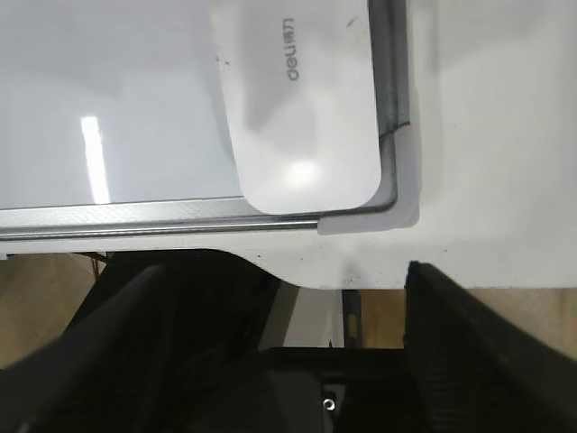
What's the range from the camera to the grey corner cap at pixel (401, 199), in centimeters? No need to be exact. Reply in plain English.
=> The distance from the camera to the grey corner cap at pixel (401, 199) is 21 centimeters.
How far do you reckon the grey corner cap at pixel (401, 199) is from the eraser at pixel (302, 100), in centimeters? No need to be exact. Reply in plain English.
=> The grey corner cap at pixel (401, 199) and the eraser at pixel (302, 100) are 7 centimeters apart.
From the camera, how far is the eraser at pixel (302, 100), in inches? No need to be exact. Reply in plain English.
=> The estimated depth of the eraser at pixel (302, 100) from the camera is 7 inches.
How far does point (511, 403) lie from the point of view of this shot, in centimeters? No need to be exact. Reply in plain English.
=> The distance from the camera to point (511, 403) is 7 centimeters.
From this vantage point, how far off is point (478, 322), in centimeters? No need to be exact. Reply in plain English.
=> Point (478, 322) has a depth from the camera of 9 centimeters.
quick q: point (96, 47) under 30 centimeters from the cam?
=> yes
